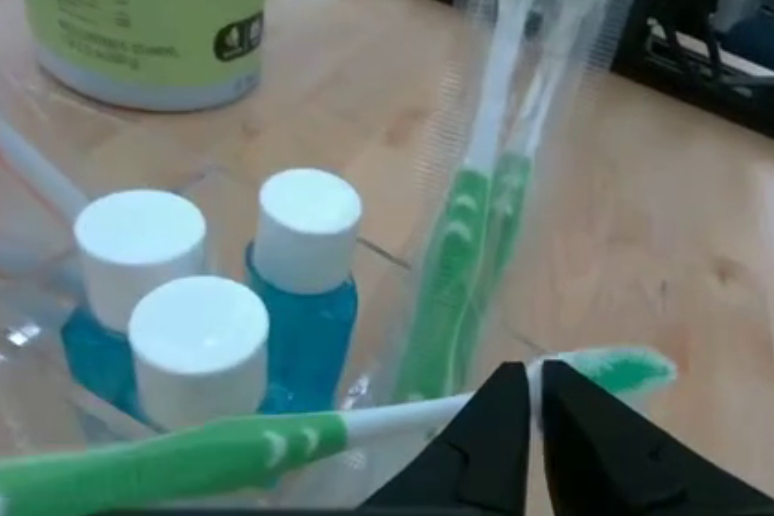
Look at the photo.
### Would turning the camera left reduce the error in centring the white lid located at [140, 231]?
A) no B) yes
B)

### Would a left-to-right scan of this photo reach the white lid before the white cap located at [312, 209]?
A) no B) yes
B)

